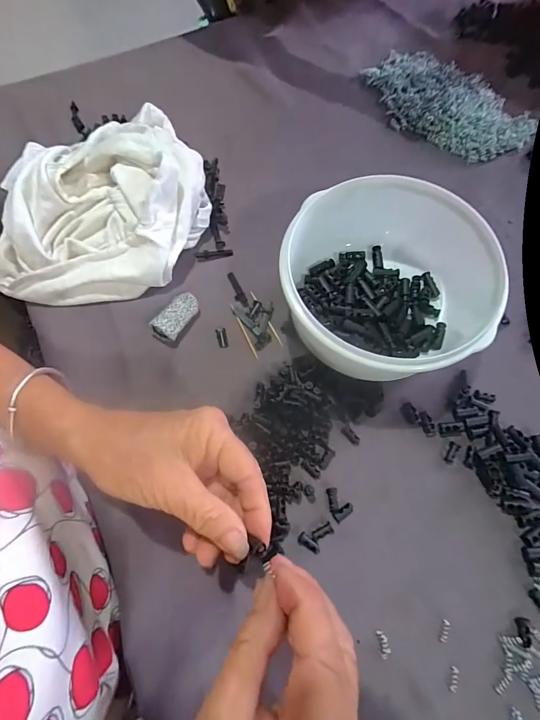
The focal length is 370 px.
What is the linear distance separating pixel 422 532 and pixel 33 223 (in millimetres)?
425

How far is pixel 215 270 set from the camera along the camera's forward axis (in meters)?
0.353

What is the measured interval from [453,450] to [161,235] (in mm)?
303

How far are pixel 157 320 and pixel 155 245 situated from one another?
66 millimetres

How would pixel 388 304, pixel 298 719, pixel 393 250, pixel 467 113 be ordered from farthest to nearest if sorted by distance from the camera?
pixel 467 113
pixel 393 250
pixel 388 304
pixel 298 719

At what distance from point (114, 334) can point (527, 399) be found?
0.362 meters

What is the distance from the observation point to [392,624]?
25.7 centimetres

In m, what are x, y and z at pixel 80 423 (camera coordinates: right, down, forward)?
(-0.109, 0.037, 0.211)

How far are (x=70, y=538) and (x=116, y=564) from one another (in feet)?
0.177

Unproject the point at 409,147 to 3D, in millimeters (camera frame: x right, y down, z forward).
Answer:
(155, -235, 405)

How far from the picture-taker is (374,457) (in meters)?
0.298

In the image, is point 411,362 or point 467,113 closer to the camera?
point 411,362

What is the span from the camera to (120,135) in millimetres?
333

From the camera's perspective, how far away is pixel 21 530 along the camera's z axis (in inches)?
7.82

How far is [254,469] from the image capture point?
0.709 ft

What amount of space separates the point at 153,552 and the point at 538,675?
27.5 centimetres

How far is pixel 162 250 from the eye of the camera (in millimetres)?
322

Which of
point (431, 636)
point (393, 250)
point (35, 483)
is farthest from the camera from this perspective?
point (393, 250)

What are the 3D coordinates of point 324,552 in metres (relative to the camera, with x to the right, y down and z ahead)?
(0.040, 0.144, 0.273)

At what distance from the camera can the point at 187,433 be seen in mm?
212

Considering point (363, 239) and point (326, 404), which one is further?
point (363, 239)

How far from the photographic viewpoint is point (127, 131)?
0.333 meters

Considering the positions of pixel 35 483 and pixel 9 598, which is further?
pixel 35 483
